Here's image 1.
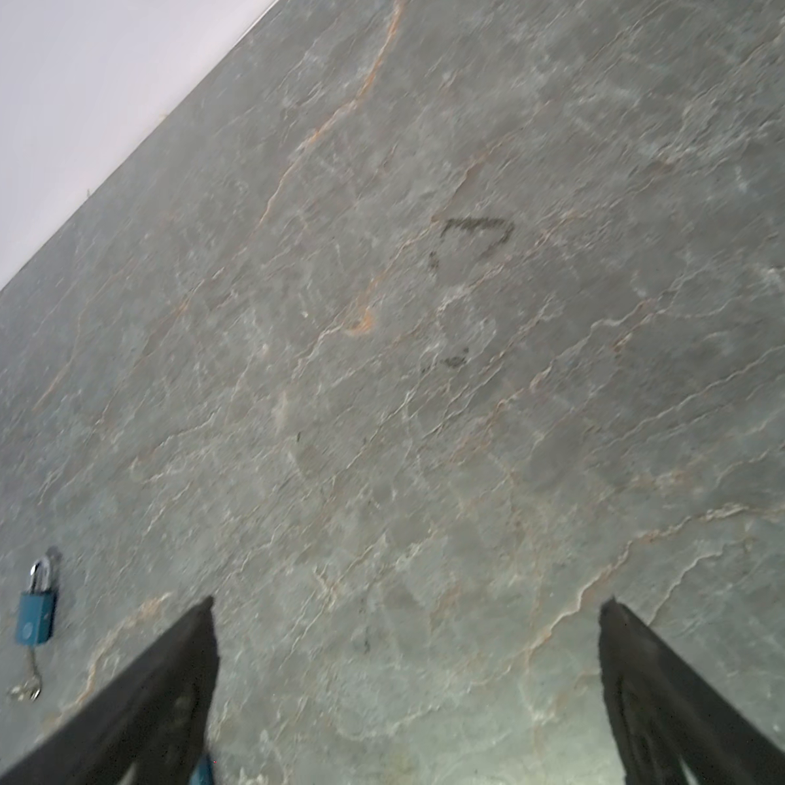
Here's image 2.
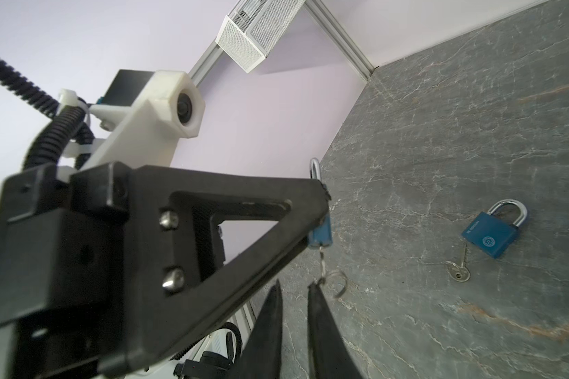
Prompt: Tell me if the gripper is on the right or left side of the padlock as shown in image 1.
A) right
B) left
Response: A) right

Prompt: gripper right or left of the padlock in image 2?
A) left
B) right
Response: A) left

